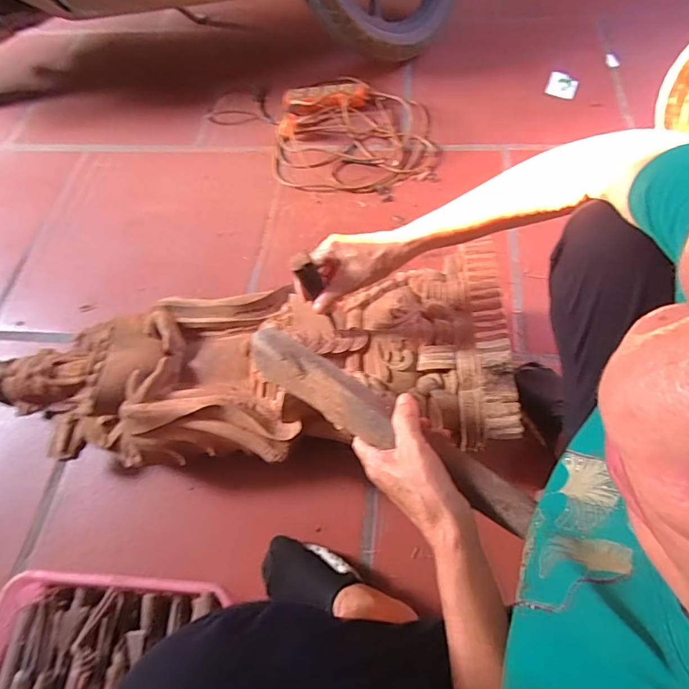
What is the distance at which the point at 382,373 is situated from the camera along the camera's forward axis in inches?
22.34

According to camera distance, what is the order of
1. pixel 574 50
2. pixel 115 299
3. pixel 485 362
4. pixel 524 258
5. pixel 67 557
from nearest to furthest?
1. pixel 485 362
2. pixel 67 557
3. pixel 524 258
4. pixel 115 299
5. pixel 574 50

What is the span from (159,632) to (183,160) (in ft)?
2.98

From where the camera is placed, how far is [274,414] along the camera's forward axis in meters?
0.62

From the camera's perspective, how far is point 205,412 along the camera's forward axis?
0.62 metres

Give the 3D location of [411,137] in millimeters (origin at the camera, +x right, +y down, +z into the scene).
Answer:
(160, -490, 995)

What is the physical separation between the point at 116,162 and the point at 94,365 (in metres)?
0.62

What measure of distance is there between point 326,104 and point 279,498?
861mm

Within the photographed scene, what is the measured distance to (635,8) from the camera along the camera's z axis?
1112mm

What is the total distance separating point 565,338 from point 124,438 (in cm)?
58.4

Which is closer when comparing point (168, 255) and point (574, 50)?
point (168, 255)

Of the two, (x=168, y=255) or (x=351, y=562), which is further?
(x=168, y=255)

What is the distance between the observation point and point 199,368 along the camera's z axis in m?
0.67

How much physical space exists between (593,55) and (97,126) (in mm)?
1344

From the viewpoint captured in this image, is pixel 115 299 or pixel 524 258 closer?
pixel 524 258

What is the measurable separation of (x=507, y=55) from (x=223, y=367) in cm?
108.7

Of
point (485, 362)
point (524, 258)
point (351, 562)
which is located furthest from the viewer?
point (524, 258)

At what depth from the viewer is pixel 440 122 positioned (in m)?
1.02

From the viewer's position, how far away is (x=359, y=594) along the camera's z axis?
1.904 feet

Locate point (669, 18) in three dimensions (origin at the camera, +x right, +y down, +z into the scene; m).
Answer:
(0.919, -0.921, 1.113)

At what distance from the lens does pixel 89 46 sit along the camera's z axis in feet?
3.90

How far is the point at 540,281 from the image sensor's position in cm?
80.9

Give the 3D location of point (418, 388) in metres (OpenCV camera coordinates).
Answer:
(0.095, 0.052, 0.557)
